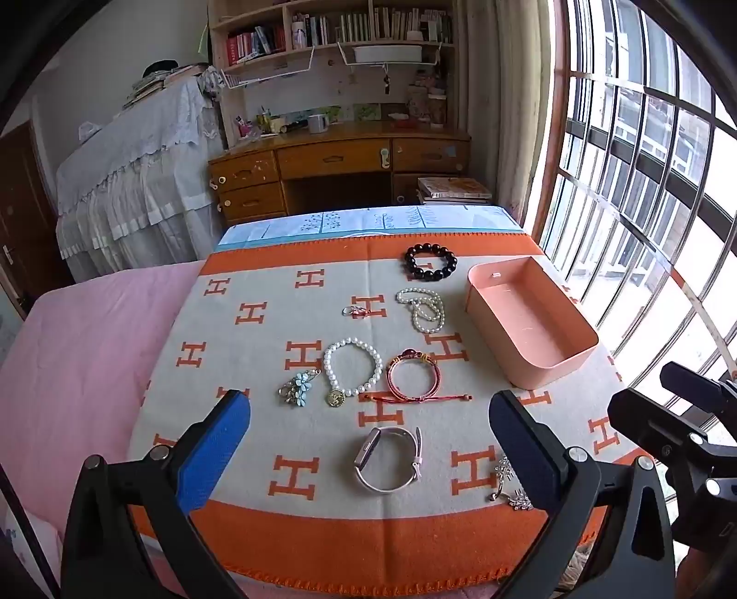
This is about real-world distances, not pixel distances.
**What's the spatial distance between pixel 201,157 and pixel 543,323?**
around 60.2 inches

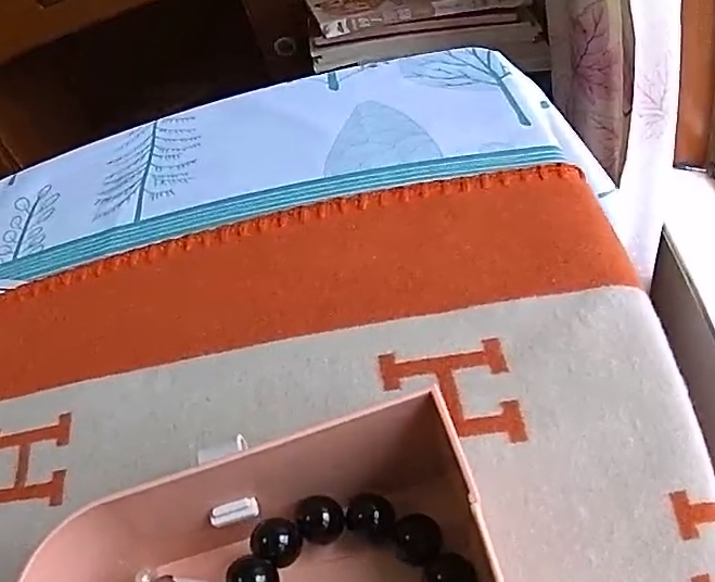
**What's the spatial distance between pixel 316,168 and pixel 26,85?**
around 40.2 inches

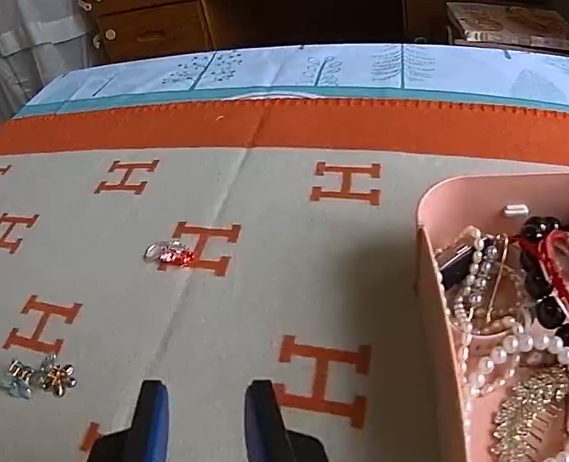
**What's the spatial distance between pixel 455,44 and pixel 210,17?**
around 25.4 inches

